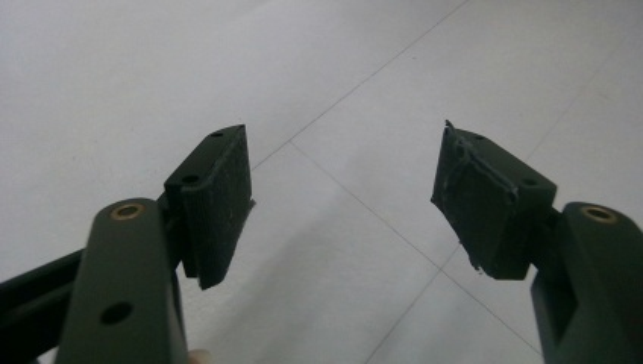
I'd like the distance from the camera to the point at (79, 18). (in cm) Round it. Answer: 21 centimetres.
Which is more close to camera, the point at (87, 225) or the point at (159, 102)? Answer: The point at (87, 225).
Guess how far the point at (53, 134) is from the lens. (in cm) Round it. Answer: 17 centimetres.
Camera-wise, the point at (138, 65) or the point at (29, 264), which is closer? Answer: The point at (29, 264).
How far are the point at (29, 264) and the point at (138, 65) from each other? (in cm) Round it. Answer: 12 centimetres.
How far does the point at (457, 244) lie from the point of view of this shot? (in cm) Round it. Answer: 14 centimetres.
